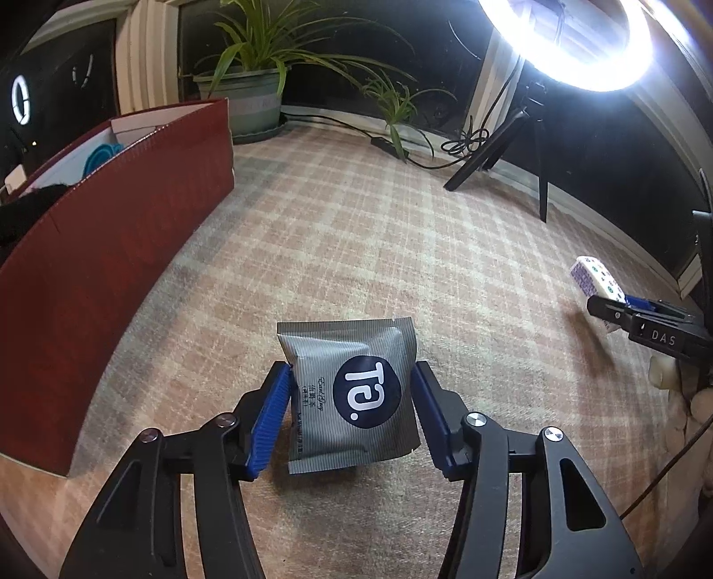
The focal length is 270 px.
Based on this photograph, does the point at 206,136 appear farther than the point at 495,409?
Yes

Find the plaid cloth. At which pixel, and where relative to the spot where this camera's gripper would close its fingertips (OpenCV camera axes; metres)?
[338, 232], offset (-0.011, -0.090, 0.102)

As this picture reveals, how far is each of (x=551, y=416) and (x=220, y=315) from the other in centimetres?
24.3

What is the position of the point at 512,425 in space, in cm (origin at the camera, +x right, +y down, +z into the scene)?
(10.4, 8.4, 14.2)

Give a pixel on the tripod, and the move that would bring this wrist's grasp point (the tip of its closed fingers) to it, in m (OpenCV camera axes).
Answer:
(542, 163), offset (0.262, -0.217, 0.146)

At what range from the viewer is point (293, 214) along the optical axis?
9.49 inches

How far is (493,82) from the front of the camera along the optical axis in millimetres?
288

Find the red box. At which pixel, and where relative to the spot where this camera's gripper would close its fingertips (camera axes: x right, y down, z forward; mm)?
(120, 249), offset (-144, -64, -6)

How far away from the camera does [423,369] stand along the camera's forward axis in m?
0.108

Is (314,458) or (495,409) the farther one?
(495,409)

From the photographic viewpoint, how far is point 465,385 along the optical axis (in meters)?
0.158

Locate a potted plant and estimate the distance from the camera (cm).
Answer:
(250, 89), 27.7 cm

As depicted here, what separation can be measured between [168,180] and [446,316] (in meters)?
0.227

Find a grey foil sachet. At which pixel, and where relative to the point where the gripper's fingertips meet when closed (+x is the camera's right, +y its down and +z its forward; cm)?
(351, 393), offset (0.0, 0.8, -1.5)

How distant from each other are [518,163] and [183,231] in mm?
549

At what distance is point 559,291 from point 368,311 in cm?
21.9

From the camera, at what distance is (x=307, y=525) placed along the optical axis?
9.7 centimetres

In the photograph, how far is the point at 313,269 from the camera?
0.202 metres

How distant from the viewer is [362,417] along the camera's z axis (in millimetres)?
113

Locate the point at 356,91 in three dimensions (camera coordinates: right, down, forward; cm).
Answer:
(0.9, -36.6, 39.3)

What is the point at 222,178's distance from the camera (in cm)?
22.7

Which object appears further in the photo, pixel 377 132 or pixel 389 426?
pixel 377 132

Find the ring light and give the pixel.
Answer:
(570,40)
